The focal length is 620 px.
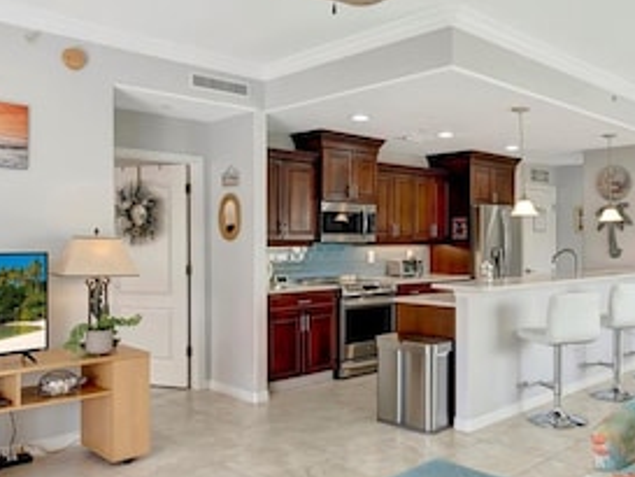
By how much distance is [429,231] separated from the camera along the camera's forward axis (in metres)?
7.94

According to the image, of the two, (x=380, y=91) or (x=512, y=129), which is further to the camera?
(x=512, y=129)

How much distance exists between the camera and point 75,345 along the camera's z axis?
4.14 m

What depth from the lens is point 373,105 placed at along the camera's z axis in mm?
5186

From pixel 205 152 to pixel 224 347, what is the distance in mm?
1831

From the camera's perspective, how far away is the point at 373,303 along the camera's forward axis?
6.65 meters

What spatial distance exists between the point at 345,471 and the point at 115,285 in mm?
3087

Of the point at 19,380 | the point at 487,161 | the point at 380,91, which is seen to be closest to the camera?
the point at 19,380

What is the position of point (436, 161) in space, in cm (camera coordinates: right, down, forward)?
(165, -104, 834)

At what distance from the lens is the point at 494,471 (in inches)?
147

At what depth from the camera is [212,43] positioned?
4.74 m

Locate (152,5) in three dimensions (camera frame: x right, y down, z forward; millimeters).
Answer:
(-1004, -1453, 4019)

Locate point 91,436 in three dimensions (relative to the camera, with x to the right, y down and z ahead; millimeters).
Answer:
(-1441, 1289, 4261)

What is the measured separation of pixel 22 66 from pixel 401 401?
346 centimetres

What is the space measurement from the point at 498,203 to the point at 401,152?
1579mm

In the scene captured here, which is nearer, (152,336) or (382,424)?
(382,424)

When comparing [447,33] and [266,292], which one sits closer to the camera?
[447,33]

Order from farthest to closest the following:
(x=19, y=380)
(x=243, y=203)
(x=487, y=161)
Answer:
(x=487, y=161) → (x=243, y=203) → (x=19, y=380)

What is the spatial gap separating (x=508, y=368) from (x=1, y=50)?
13.8ft

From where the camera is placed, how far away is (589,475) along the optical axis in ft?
8.05

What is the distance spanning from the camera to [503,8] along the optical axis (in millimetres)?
3786

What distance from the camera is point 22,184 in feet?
13.9

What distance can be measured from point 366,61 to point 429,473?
284 cm
